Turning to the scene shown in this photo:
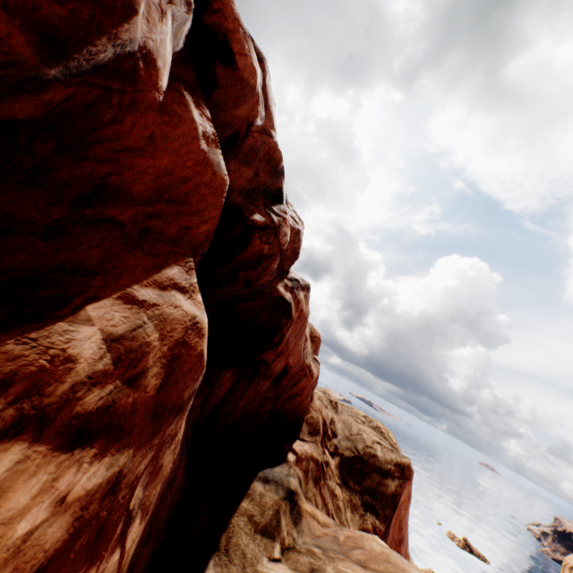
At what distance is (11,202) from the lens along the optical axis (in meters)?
3.03

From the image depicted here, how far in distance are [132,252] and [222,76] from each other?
13.4 ft

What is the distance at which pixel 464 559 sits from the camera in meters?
72.3

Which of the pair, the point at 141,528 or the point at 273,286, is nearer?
the point at 141,528

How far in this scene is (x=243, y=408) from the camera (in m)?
10.2

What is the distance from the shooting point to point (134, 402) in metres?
3.54

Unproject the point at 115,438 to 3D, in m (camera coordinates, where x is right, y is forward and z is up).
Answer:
(-1.93, 3.22, -1.70)

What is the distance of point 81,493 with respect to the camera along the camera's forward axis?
2.76 meters

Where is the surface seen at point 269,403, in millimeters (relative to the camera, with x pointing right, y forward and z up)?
(-673, 11648, -4750)

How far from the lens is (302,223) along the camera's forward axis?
13.4m

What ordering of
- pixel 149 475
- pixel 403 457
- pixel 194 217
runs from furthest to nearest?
pixel 403 457 → pixel 194 217 → pixel 149 475

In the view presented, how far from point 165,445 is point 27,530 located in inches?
95.3

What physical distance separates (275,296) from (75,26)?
25.3ft

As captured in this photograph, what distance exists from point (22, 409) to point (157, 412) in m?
1.88

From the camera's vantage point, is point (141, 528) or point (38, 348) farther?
point (141, 528)

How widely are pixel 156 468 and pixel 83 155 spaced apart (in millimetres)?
4555

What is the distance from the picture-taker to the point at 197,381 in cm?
523

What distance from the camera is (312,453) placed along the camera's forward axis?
454 inches

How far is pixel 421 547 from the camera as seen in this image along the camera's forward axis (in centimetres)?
6762

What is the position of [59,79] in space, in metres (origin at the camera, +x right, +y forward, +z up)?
(-2.02, 2.55, 1.84)

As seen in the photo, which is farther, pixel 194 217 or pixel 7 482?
pixel 194 217

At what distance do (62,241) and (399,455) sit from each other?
59.8 ft

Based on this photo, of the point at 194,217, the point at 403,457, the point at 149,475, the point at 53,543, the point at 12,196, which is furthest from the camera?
the point at 403,457
